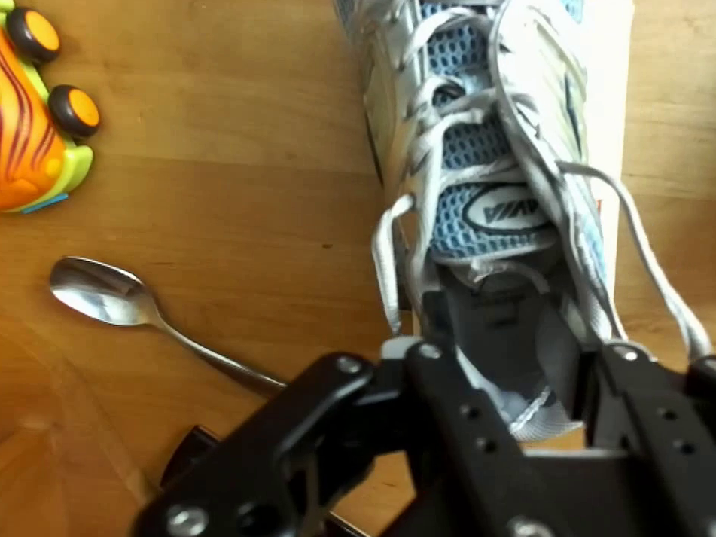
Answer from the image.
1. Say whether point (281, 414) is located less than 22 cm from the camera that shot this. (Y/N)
Y.
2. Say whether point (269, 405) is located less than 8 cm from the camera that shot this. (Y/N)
N.
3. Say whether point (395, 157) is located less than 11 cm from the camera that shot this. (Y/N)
N.
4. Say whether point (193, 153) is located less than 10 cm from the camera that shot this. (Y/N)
N.
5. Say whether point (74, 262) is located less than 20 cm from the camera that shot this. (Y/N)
N.
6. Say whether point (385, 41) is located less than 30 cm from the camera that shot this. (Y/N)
Y.
